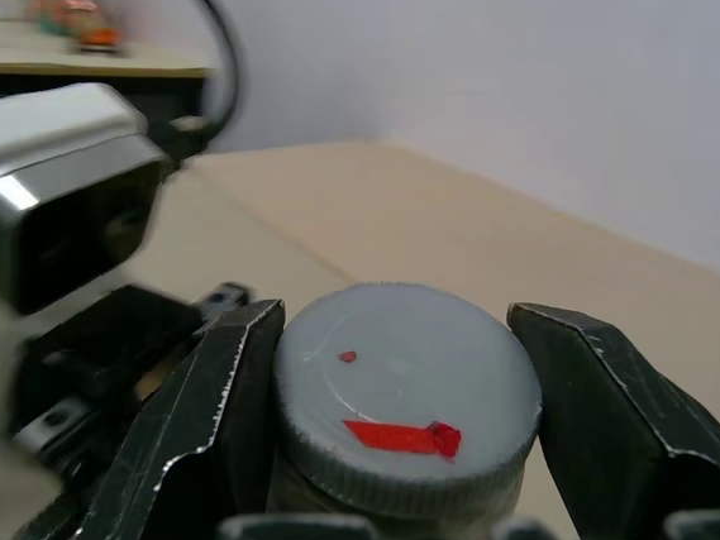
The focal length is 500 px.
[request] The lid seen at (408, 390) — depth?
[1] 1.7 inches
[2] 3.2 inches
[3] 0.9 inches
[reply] [2] 3.2 inches
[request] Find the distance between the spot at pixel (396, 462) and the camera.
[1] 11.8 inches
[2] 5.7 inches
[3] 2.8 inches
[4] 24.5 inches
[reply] [3] 2.8 inches
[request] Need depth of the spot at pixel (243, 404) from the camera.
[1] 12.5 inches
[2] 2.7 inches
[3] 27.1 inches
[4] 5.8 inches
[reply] [2] 2.7 inches
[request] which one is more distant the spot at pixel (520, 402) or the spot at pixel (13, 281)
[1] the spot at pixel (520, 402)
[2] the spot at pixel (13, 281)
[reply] [2] the spot at pixel (13, 281)
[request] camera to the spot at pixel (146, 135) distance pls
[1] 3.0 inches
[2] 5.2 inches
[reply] [2] 5.2 inches
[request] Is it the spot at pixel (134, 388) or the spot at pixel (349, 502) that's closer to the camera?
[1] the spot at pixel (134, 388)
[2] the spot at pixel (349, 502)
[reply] [2] the spot at pixel (349, 502)
